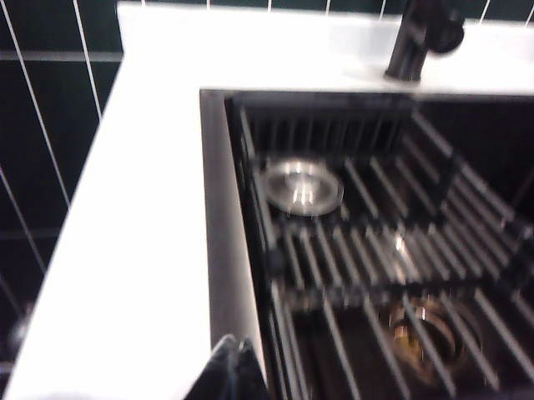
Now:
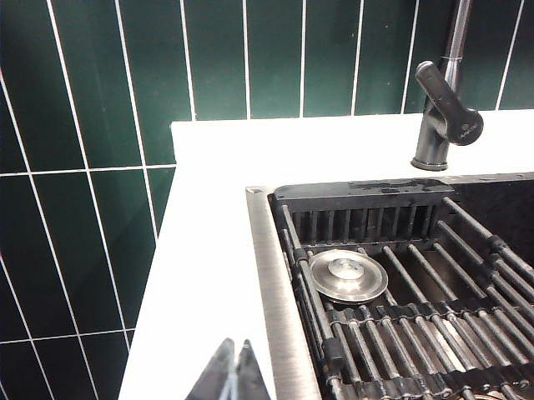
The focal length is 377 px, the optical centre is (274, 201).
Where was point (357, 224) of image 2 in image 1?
[320, 135]
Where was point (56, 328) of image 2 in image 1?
[3, 230]
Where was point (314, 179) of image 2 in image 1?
[279, 85]
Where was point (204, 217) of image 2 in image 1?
[150, 117]
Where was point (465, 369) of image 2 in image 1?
[406, 282]
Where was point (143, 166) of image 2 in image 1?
[85, 57]
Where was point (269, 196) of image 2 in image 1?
[226, 101]
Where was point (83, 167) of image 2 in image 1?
[14, 53]
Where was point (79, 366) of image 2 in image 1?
[33, 267]
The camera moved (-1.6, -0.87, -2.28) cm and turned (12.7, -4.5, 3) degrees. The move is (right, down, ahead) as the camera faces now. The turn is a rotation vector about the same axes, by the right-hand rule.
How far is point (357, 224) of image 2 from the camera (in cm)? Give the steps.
In image 1: (320, 135)
Lens distortion: small
Corrected for the turn = (320, 135) rotated by (-12.7, 4.5, -3) degrees = (348, 216)
Shift in x = 348 - 357 = -9 px, too small to triangulate
Depth by eye ≈ 45.2 cm
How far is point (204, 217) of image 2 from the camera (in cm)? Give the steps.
In image 1: (150, 117)
Lens distortion: small
Corrected for the turn = (150, 117) rotated by (-12.7, 4.5, -3) degrees = (183, 208)
Shift in x = 183 - 204 = -21 px
Pixels from centre = 183 - 274 = -91 px
Depth = (focal length * move right - pixels from centre * move ahead) / shift = (377 * (-1.6) - (-91) * (-2.28)) / (-21) = (-603.2 - 207.48) / (-21) = -810.68 / (-21) = 38.6 cm
